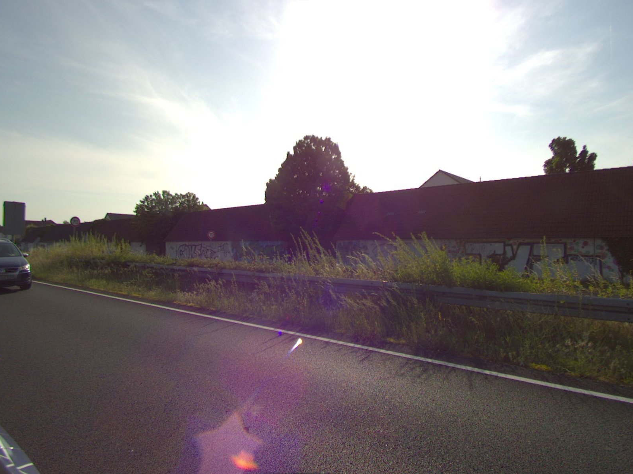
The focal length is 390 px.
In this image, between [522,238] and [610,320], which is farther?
[522,238]

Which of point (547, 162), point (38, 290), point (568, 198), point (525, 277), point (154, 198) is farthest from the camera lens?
point (154, 198)

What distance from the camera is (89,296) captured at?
1103cm

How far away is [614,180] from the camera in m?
23.3

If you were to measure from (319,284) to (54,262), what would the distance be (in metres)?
17.7

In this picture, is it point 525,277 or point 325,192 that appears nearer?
point 525,277

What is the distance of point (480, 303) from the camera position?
636 centimetres

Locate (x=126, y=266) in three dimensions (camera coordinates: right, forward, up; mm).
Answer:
(-7569, 15465, -1120)

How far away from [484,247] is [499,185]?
500cm

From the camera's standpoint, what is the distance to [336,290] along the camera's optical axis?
27.0ft

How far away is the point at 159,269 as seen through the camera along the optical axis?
44.6 ft

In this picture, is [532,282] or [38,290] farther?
[38,290]

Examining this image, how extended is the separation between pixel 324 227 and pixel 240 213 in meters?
13.0

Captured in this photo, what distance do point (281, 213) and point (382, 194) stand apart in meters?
8.83

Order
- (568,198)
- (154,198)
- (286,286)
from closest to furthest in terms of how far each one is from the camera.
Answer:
1. (286,286)
2. (568,198)
3. (154,198)

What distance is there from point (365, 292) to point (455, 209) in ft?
73.8

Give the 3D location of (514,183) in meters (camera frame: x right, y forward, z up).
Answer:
(13.40, 27.15, 3.53)

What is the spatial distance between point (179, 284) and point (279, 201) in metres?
22.4

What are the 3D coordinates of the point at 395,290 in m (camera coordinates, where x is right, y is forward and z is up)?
(1.48, 7.46, -0.98)

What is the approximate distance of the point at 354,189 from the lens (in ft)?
123

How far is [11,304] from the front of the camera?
9.65 m

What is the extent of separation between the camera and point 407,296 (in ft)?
23.6

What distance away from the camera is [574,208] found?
23.4 m
